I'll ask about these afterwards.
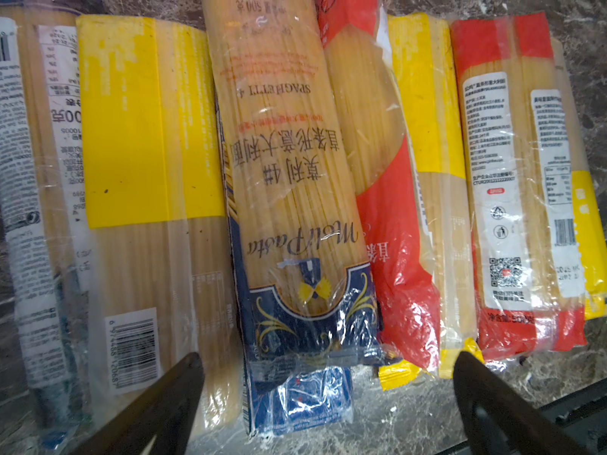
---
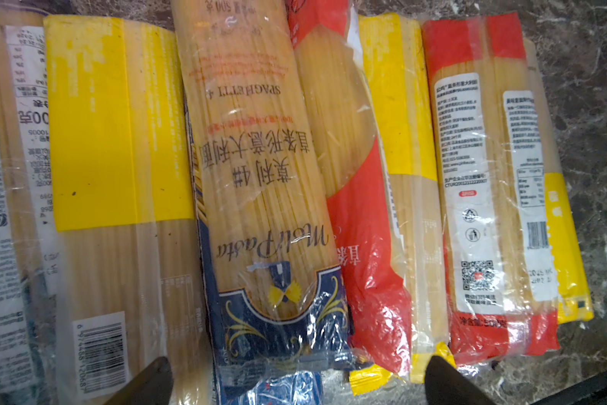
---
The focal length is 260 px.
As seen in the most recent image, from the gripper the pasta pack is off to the right.
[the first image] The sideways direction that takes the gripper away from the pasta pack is left.
